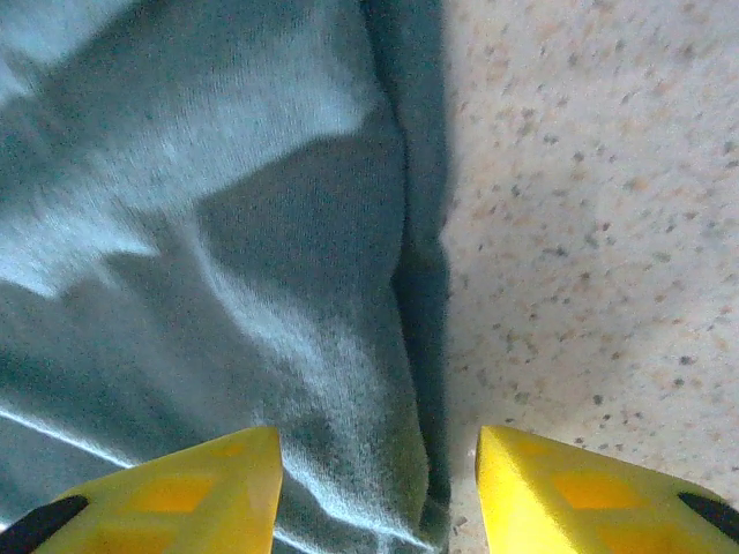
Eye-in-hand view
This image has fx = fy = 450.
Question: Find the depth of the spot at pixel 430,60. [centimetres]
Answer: 11.3 centimetres

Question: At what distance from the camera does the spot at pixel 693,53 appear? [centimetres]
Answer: 9.6 centimetres

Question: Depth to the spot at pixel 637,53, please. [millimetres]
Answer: 99 millimetres

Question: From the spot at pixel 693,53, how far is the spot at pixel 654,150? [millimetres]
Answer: 21 millimetres

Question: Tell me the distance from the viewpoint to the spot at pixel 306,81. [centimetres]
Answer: 11.0 centimetres

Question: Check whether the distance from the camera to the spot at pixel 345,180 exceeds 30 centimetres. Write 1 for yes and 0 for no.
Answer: 0

